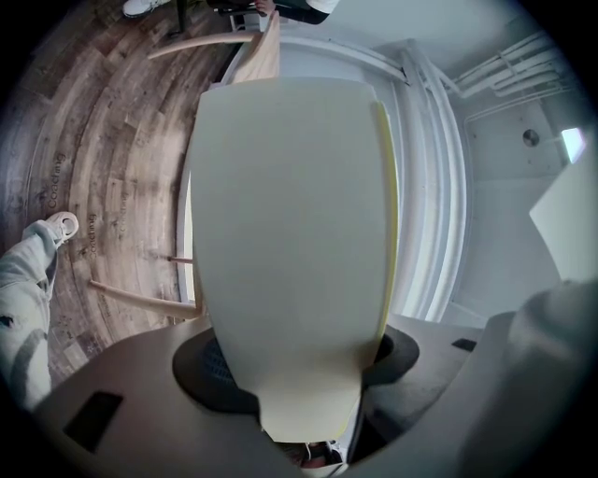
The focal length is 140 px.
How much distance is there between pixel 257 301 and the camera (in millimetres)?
50

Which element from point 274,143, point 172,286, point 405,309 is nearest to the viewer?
point 274,143

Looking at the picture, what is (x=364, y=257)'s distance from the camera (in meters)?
0.047

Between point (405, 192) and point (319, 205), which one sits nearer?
point (319, 205)

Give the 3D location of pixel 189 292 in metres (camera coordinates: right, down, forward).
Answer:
(-0.864, 0.424, 0.911)

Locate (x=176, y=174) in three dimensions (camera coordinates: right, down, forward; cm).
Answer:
(-95.1, -50.6, 83.3)

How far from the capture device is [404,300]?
105.6 centimetres

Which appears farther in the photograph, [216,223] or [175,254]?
[175,254]

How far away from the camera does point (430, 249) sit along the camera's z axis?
0.830 m

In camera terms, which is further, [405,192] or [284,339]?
[405,192]

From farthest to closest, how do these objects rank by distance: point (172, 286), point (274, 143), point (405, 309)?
point (405, 309)
point (172, 286)
point (274, 143)

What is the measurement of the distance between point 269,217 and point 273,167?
1.6cm

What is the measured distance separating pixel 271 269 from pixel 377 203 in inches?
1.71

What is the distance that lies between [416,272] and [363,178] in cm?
133.0

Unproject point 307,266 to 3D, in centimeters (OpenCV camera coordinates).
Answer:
(0.3, 0.9, 4.7)

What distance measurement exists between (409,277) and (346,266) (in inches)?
56.44

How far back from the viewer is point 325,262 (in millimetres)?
47

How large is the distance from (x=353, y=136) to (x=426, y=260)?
1270 millimetres

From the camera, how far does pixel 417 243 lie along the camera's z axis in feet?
3.343

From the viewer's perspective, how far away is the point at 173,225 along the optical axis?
2.903ft

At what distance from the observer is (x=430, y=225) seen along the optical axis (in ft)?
2.744

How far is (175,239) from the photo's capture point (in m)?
0.913

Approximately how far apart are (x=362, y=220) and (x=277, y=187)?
0.030m
